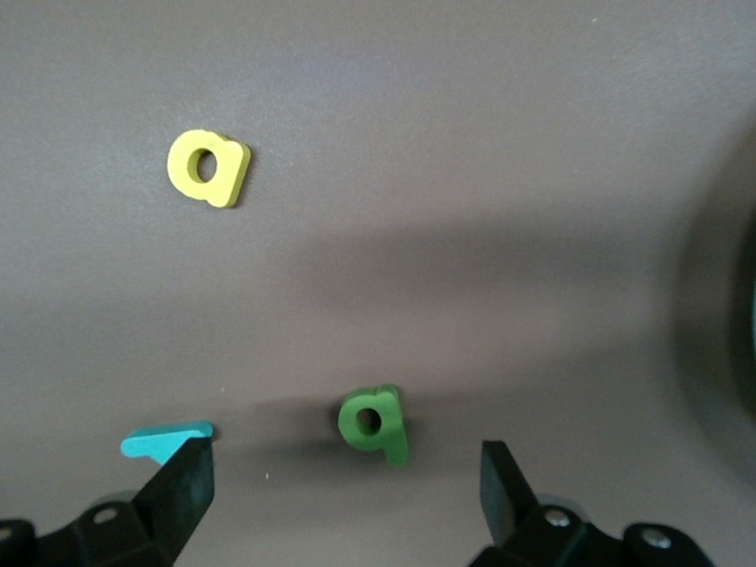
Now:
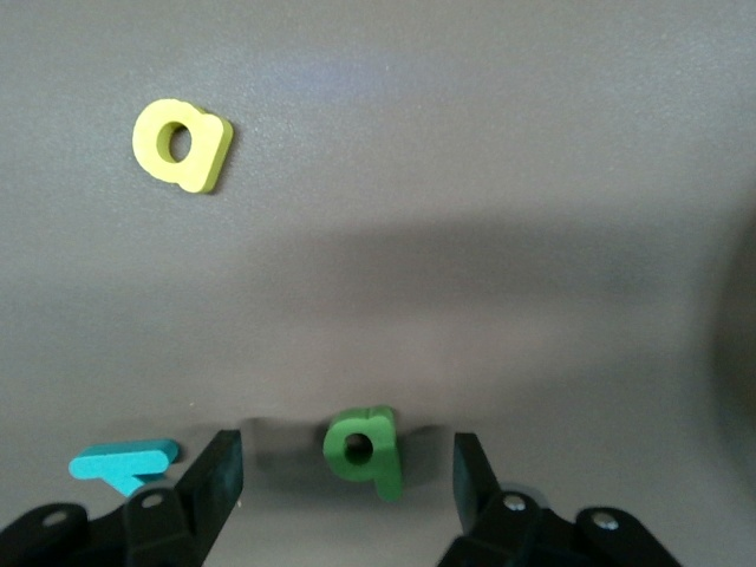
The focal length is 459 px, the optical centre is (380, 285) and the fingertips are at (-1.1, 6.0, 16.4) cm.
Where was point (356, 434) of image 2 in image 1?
[366, 409]
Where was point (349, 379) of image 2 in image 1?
[358, 362]
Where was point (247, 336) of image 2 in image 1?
[268, 328]
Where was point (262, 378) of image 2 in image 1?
[283, 364]
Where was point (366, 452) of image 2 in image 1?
[375, 424]
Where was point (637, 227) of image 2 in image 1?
[601, 220]
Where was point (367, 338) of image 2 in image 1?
[373, 326]
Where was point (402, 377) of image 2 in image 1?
[404, 359]
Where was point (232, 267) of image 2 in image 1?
[253, 269]
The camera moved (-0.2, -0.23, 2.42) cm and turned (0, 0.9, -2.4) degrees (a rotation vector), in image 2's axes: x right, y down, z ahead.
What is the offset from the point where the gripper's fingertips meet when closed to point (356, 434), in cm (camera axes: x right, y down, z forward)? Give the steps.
Same point in image 1: (366, 409)
Lens distortion: small
With the camera's turn undone = (366, 409) rotated by (0, -0.9, 2.4) degrees = (354, 408)
Disparity in y = 408 - 434 = -26 px
Pixels from centre = 408 - 285 = 123 px
Depth = (focal length · move down - pixels from centre · move ahead) / disparity = (459 · (-0.23) - 123 · 2.42) / (-26) = (-105.57 - 297.66) / (-26) = -403.23 / (-26) = 15.5 cm
Right of the camera = (x - centre x) · depth / focal length = (356 - 380) · 15.5 / 459 = -0.8 cm
Down from the camera = (y - centre y) · depth / focal length = (434 - 285) · 15.5 / 459 = 5.0 cm
Offset = (right, down, depth) - fingertips = (-0.8, 5.0, 15.5) - (-1.1, 6.0, 16.4) = (0.3, -1.0, -0.9) cm
Between the fingers? maybe
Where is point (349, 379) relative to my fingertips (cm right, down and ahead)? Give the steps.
Same point in image 1: (358, 362)
Lens distortion: small
With the camera's turn undone = (358, 362) rotated by (0, -0.9, 2.4) degrees = (348, 361)
Disparity in y = 361 - 379 = -18 px
Pixels from centre = 361 - 285 = 76 px
Depth = (focal length · move down - pixels from centre · move ahead) / disparity = (459 · (-0.23) - 76 · 2.42) / (-18) = (-105.57 - 183.92) / (-18) = -289.49 / (-18) = 16.1 cm
Right of the camera = (x - centre x) · depth / focal length = (349 - 380) · 16.1 / 459 = -1.1 cm
Down from the camera = (y - centre y) · depth / focal length = (379 - 285) · 16.1 / 459 = 3.3 cm
Offset = (right, down, depth) - fingertips = (-1.1, 3.3, 16.1) - (-1.1, 6.0, 16.4) = (0.0, -2.7, -0.3) cm
Between the fingers? no
